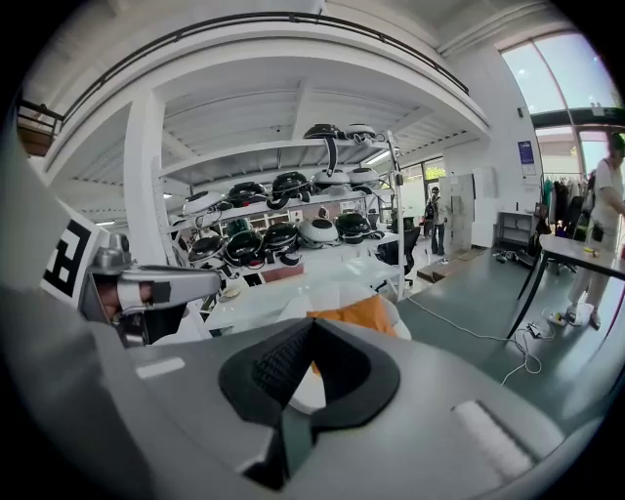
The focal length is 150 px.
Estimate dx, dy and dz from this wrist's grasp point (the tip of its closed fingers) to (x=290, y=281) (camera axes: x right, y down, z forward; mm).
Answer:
(-268, 324, 1497)

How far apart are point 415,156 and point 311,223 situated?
166.84 inches

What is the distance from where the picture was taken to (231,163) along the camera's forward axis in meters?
1.015

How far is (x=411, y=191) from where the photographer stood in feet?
12.814

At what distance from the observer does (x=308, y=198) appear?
90.8 cm

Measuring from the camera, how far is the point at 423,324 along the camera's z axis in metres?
1.031

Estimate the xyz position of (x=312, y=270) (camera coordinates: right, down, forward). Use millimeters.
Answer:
(-40, 276, 1821)

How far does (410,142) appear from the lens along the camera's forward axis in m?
2.751

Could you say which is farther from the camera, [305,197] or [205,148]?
[205,148]

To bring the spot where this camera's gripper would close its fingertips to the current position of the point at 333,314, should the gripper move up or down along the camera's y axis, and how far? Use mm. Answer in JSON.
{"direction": "down", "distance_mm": 379}

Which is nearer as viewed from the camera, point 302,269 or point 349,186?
point 349,186

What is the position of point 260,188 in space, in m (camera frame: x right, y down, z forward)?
(-0.452, -0.485, 1.124)

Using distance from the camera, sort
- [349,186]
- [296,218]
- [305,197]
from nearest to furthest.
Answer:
[305,197], [349,186], [296,218]

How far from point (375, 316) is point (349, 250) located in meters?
0.536

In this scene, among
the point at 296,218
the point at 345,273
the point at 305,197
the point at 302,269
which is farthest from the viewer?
the point at 296,218

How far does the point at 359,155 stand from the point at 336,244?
965 millimetres

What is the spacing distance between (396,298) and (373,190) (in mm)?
1181

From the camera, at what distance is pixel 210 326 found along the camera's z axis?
3.342ft

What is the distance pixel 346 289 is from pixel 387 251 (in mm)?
1161

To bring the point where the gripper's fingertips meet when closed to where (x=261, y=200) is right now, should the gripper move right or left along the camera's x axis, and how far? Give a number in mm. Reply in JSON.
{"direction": "left", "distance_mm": 359}

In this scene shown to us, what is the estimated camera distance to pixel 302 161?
1.321m

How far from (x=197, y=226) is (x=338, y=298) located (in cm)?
107.7

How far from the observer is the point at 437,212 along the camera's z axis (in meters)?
2.658

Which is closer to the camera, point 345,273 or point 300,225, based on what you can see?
point 300,225

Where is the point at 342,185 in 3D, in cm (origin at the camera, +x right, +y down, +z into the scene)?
(20.7, -48.2, 106.8)

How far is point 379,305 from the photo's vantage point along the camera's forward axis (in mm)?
879

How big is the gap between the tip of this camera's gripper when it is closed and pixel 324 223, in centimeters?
115.7
